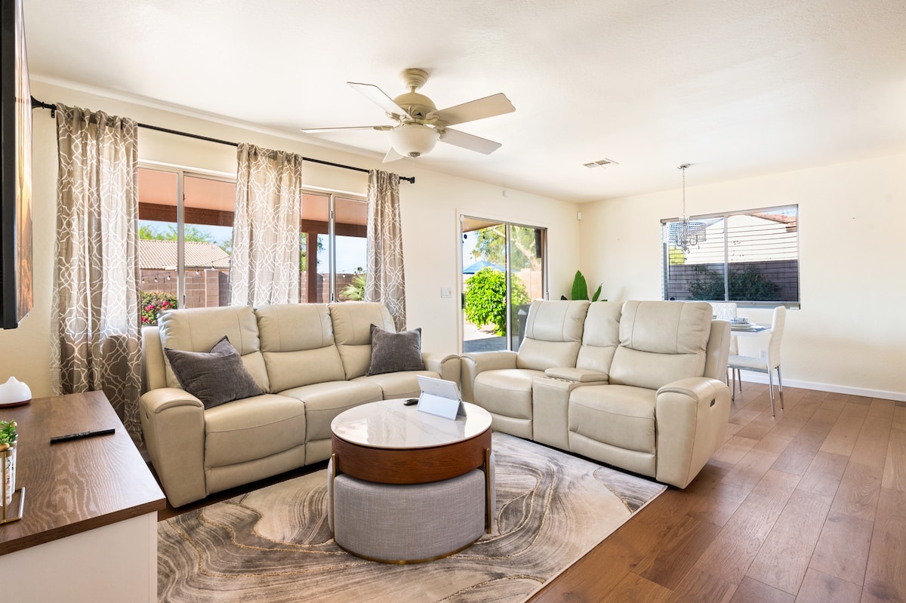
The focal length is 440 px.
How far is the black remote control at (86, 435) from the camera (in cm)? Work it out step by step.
Opposite edges: (49, 441), (115, 430)
Physical size across the line of sight ~ 23.1 cm
Apparent size = sqrt((115 - 49)**2 + (441 - 430)**2) = 67 px
Depth = focal length * physical size / apparent size = 440 * 23.1 / 67 = 151.7 cm
